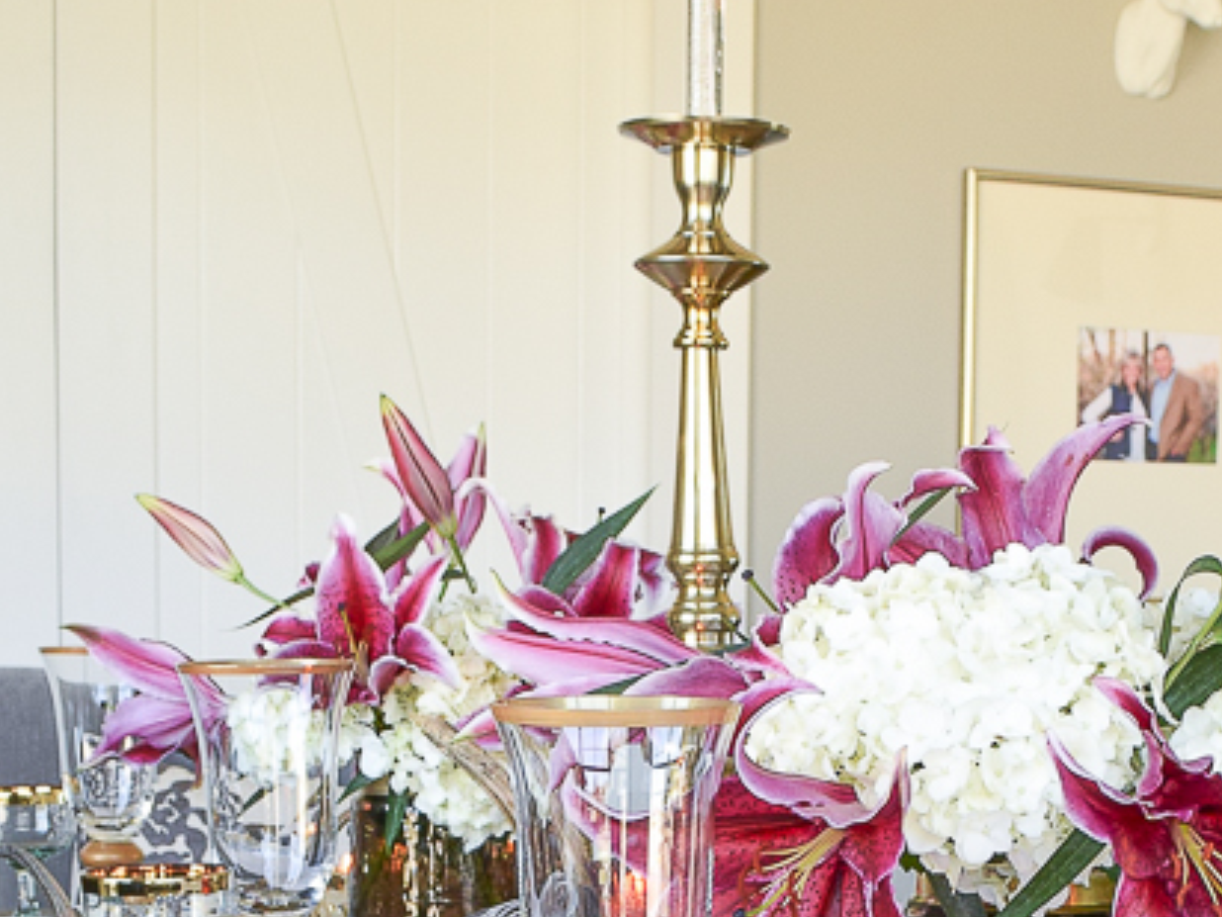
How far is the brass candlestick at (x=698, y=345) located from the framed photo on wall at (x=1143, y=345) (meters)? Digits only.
2.52
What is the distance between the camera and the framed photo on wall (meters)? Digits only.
4.63
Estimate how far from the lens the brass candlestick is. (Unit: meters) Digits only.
2.18
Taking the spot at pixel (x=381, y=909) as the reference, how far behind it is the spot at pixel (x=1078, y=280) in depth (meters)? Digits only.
2.13
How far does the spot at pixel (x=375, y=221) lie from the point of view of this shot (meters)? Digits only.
4.24
